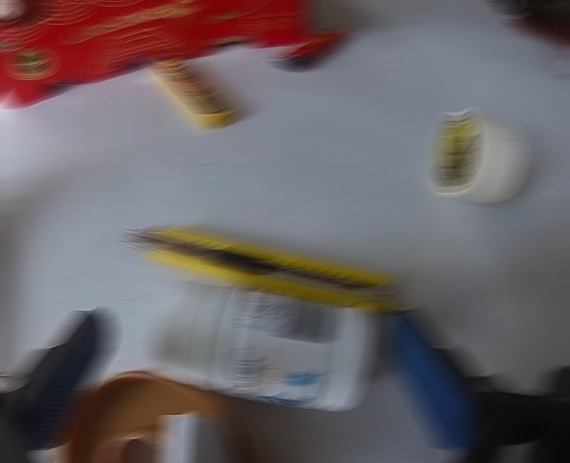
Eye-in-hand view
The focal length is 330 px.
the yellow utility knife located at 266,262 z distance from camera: 14.4 centimeters
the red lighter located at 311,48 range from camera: 23.6 centimeters
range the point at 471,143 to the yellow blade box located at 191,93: 17.6 centimeters
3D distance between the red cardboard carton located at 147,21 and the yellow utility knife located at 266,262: 20.9 centimeters
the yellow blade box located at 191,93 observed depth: 20.6 centimeters
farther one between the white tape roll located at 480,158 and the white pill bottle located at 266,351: the white tape roll
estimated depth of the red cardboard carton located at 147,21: 20.3 centimeters
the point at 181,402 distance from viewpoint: 11.4 centimeters
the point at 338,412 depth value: 12.1 centimeters
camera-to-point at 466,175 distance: 15.1 centimeters
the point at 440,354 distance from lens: 8.4 centimeters
